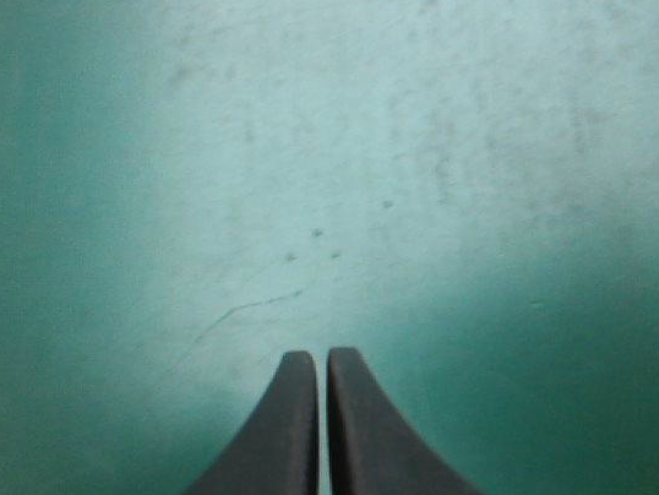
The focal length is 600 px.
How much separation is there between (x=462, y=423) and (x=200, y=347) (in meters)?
0.09

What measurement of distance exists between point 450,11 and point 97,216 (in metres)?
0.17

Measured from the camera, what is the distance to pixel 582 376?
231 mm

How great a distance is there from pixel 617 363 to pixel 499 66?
12.8 cm

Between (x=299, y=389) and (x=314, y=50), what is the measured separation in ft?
0.56

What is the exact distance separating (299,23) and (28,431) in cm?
17.3

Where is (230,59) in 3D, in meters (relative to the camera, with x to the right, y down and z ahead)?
(-0.037, -0.072, 0.228)

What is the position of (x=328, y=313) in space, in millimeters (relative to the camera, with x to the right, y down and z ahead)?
(0, 23, 213)

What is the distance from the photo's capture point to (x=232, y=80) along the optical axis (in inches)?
8.91

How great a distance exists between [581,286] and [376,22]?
0.438ft

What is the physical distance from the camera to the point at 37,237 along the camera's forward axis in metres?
0.20

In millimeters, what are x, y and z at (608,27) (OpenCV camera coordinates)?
(125, -99, 277)

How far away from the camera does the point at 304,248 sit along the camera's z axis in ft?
0.71

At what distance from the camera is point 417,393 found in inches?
8.40

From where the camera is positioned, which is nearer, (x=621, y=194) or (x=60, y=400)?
(x=60, y=400)

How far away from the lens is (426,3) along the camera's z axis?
0.26 metres

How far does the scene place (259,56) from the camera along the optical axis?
0.23 m

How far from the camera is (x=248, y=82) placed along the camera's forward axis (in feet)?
0.75

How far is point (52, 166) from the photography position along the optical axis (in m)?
0.20
